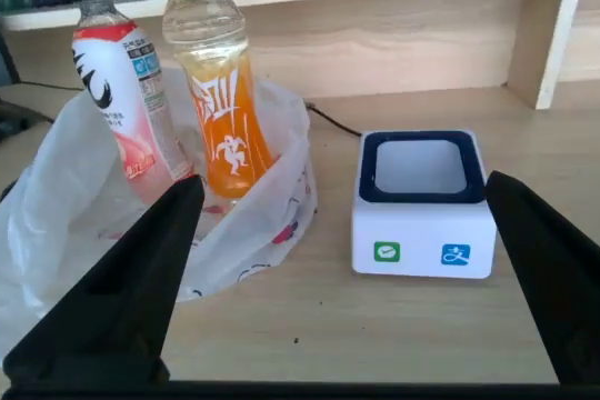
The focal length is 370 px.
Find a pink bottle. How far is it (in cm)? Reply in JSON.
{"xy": [122, 100], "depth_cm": 32.9}
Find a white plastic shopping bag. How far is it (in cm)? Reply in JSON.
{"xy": [67, 245], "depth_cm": 32.0}
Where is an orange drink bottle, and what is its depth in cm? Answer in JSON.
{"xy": [217, 106], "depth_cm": 31.7}
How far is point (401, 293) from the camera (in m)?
0.279
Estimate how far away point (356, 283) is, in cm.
29.0
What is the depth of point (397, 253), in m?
0.277
